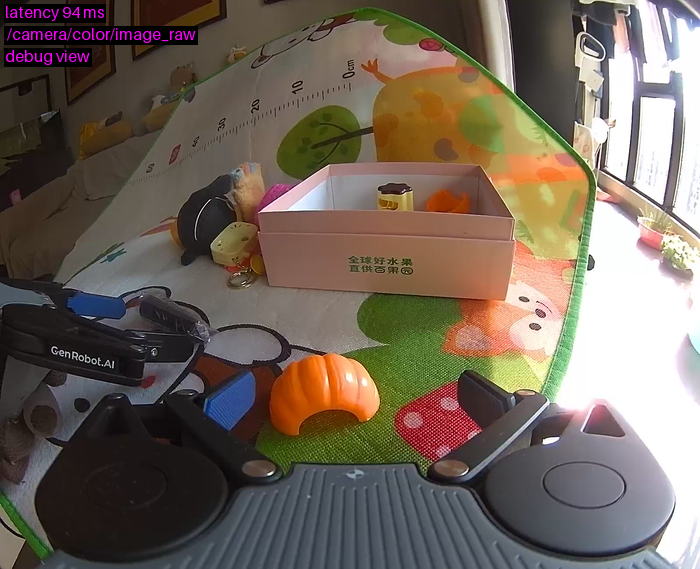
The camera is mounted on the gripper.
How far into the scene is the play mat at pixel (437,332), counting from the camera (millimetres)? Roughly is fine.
Around 213 millimetres.

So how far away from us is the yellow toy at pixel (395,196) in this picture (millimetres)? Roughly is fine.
Around 353 millimetres.

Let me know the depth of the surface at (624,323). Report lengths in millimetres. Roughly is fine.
Around 951 millimetres.

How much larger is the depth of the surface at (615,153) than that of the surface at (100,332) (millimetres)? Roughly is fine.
Around 2134 millimetres.

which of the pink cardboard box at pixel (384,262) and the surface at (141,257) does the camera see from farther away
The surface at (141,257).

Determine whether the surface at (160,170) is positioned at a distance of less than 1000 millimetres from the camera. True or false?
True.

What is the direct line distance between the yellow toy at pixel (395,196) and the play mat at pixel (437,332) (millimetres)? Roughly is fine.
Around 194 millimetres.

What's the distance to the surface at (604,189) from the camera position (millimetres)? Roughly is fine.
Around 2359 millimetres.

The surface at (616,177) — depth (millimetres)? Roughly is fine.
Around 2281 millimetres.

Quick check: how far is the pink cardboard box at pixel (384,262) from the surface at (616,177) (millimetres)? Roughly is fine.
Around 3462 millimetres.

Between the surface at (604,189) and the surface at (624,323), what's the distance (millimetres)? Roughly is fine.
Around 2275 millimetres.

